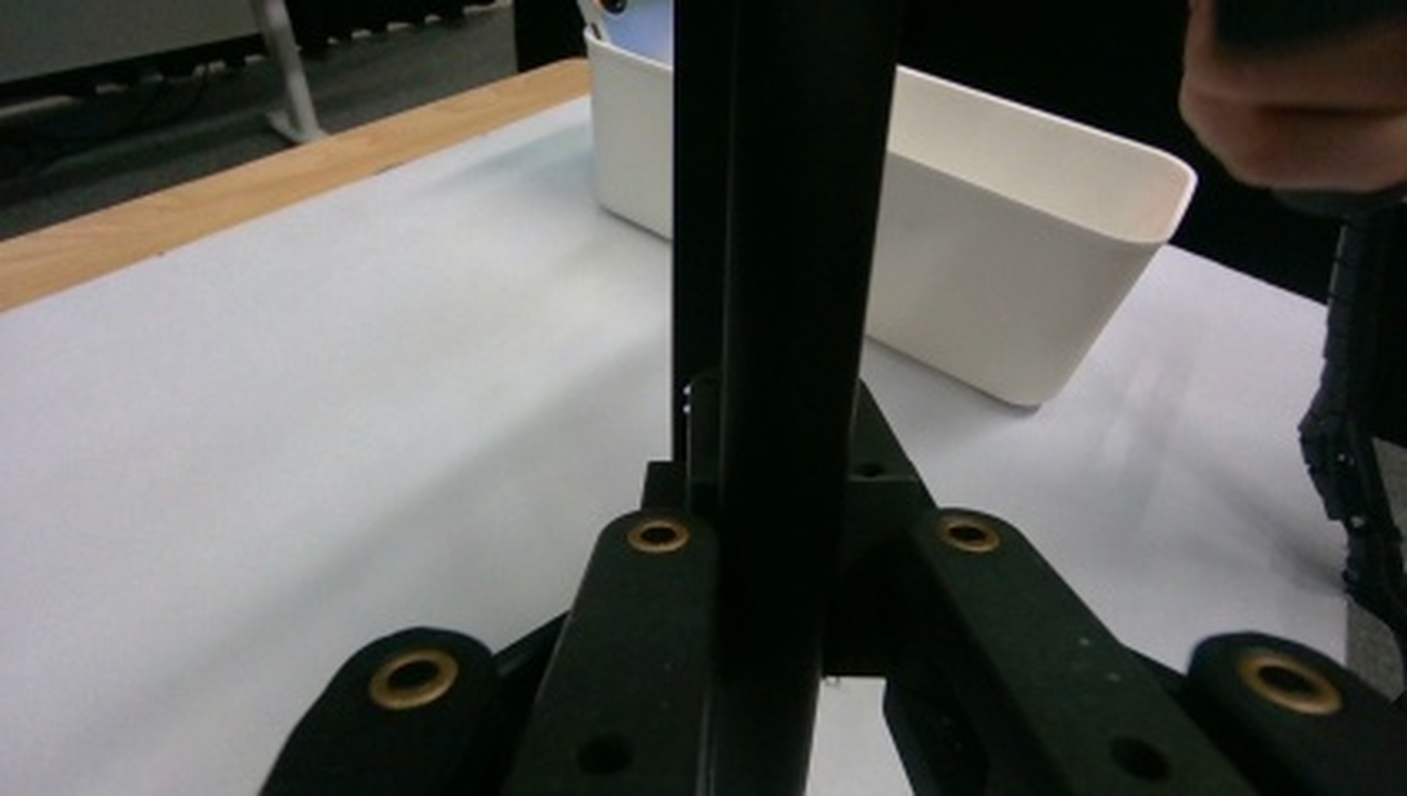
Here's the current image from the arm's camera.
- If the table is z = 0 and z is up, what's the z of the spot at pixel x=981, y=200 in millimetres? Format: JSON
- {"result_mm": 91}
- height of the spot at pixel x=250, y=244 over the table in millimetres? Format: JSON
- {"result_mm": 0}
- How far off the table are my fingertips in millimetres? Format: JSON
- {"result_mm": 134}
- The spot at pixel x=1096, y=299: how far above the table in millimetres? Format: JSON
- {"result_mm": 68}
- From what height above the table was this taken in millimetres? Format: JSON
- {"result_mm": 216}
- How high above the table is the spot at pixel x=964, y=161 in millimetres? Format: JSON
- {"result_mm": 59}
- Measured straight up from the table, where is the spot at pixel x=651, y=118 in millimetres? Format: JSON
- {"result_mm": 70}
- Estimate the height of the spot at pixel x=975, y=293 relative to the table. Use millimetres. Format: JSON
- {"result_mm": 51}
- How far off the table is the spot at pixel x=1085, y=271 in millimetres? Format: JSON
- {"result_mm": 79}
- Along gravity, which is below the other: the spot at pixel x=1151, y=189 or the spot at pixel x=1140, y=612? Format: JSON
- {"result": "spot at pixel x=1140, y=612"}
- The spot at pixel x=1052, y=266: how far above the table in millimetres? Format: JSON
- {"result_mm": 76}
